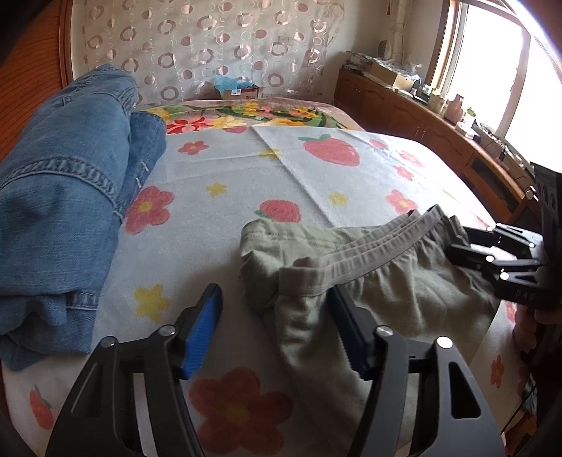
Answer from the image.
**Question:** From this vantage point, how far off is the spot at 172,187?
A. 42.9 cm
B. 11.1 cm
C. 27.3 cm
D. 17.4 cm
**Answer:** D.

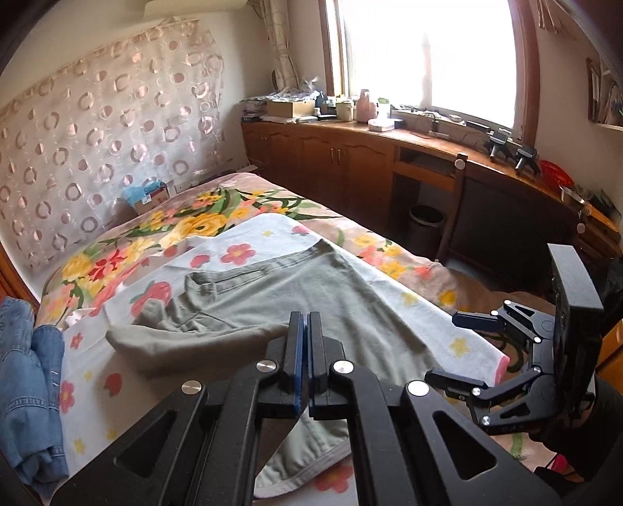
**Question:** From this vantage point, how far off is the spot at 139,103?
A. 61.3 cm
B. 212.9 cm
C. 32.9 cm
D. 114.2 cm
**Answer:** D.

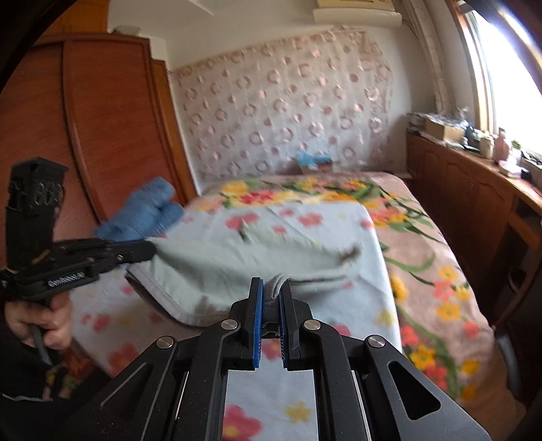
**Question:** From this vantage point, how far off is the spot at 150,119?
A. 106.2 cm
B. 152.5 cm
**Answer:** A.

